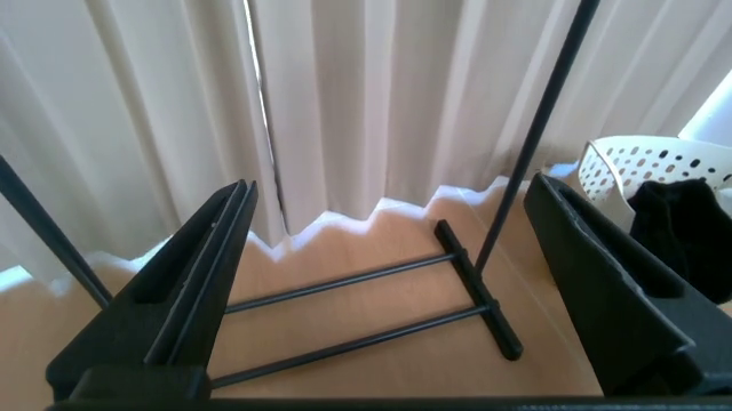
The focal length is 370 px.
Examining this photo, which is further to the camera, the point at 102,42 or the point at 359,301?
the point at 359,301

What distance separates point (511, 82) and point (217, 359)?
994mm

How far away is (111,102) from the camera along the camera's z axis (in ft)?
2.398

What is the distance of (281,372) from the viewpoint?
834 millimetres

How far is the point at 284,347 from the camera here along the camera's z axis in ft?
2.874

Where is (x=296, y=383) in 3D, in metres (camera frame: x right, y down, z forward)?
(-0.141, 0.396, 0.819)

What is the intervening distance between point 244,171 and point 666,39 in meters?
1.196

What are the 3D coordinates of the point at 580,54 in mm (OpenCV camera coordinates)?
(570, -386, 974)

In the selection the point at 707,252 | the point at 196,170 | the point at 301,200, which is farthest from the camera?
the point at 301,200

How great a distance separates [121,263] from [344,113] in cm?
71.2

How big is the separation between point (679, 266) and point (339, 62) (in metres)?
0.737

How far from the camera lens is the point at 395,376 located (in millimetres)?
833

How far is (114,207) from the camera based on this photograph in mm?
871

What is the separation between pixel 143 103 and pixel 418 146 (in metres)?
0.656

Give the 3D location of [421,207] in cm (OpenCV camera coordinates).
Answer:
(19.0, 1.4, 119.8)

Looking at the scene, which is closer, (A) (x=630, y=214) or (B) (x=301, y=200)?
(A) (x=630, y=214)

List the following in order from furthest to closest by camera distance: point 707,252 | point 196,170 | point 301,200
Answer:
point 301,200, point 196,170, point 707,252

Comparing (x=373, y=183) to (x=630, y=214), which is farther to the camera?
(x=373, y=183)

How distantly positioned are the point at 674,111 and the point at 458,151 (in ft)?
2.649

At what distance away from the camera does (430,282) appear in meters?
1.012

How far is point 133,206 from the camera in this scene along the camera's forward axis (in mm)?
900

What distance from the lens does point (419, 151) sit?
1.049 metres

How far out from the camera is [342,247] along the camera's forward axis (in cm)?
109.3
